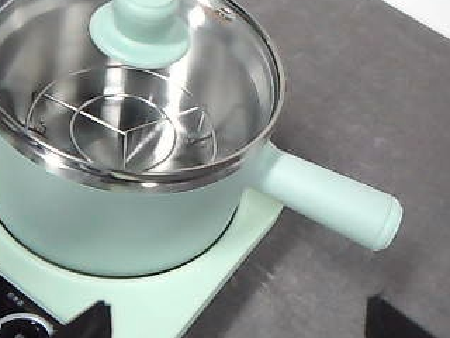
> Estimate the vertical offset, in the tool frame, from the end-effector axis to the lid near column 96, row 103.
2.8 centimetres down.
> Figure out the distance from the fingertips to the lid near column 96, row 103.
Roughly 27.3 centimetres.
